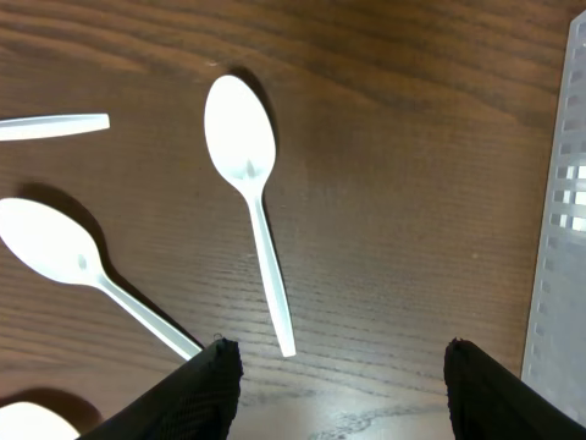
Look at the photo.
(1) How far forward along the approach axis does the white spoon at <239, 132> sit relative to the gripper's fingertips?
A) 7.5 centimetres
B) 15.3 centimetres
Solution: B)
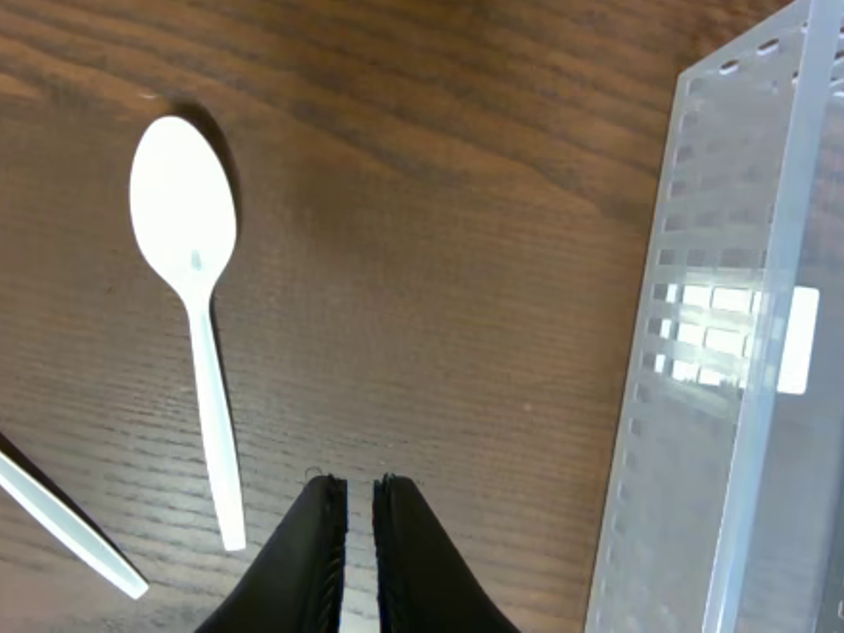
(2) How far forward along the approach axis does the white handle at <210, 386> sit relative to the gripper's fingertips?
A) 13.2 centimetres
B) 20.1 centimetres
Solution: A)
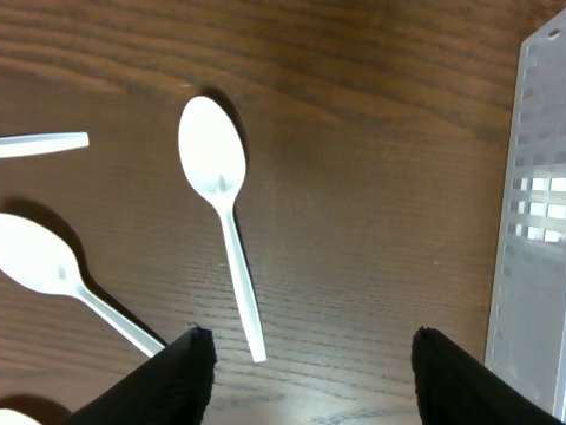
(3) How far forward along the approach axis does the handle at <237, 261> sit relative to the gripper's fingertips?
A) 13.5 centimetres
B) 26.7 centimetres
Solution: A)
